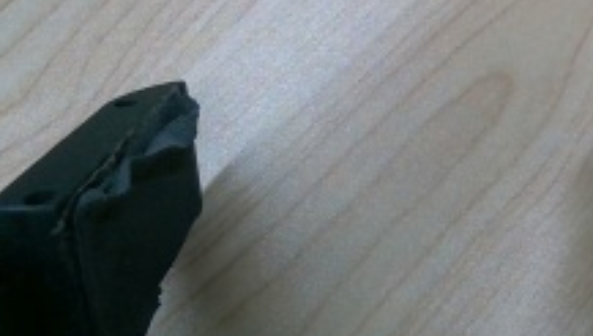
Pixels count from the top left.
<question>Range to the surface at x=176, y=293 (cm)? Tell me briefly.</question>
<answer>From the viewpoint of this photo, the surface at x=176, y=293 is 10.0 centimetres away.</answer>
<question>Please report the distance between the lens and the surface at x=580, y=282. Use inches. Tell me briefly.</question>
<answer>Seen from the camera, the surface at x=580, y=282 lies at a depth of 3.6 inches.</answer>
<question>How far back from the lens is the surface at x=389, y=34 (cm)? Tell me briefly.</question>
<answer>From the lens, the surface at x=389, y=34 is about 11.3 centimetres away.</answer>
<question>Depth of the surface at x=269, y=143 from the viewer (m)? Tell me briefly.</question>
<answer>The surface at x=269, y=143 is at a depth of 0.108 metres.</answer>
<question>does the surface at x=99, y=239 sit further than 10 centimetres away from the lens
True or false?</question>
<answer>false</answer>
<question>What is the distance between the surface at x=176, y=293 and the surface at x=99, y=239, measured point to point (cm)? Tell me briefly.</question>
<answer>A string stretched from the surface at x=176, y=293 to the surface at x=99, y=239 would measure 3.4 centimetres.</answer>
